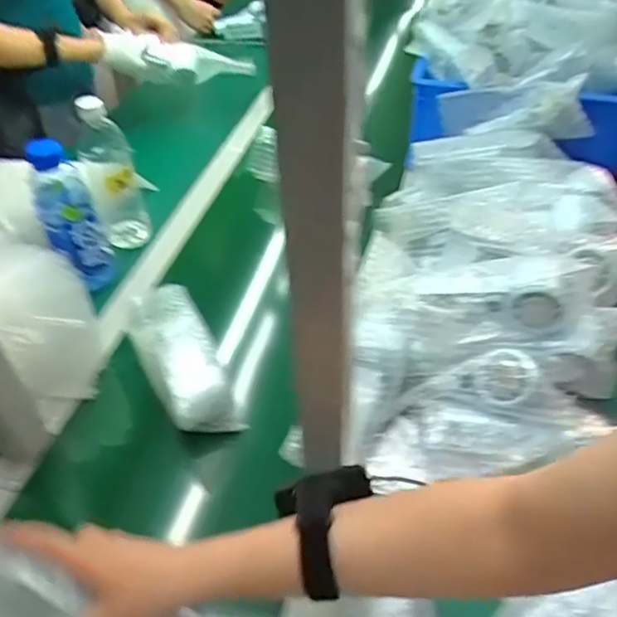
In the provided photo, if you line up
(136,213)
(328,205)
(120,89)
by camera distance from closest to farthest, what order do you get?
(328,205) < (136,213) < (120,89)

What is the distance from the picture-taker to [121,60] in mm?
1103

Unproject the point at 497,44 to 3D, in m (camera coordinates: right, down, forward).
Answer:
(0.269, -0.377, 0.864)

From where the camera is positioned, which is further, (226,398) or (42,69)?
(42,69)

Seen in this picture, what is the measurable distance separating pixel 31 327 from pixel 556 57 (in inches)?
30.64

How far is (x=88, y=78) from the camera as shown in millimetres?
1104

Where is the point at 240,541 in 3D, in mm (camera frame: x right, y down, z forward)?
(-45, 155, 404)

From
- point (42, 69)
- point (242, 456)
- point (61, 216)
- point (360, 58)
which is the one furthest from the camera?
point (360, 58)

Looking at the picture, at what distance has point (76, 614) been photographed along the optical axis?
0.411 m

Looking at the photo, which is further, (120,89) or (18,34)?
(120,89)

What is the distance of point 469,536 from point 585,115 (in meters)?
0.672

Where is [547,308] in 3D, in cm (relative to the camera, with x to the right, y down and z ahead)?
(23.3, 0.0, 58.9)

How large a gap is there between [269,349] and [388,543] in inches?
11.20

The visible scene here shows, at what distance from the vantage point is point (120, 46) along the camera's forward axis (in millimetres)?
1071

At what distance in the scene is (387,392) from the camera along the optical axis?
0.621 metres

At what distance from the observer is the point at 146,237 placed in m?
0.941

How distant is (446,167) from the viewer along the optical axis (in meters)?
0.856

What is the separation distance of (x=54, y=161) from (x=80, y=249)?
117 mm

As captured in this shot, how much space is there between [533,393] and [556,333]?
0.248 ft

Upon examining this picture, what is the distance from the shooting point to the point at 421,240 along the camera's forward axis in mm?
799

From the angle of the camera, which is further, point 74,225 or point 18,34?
point 18,34

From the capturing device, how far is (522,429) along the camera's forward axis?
22.51 inches

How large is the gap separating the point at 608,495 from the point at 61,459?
0.600 metres
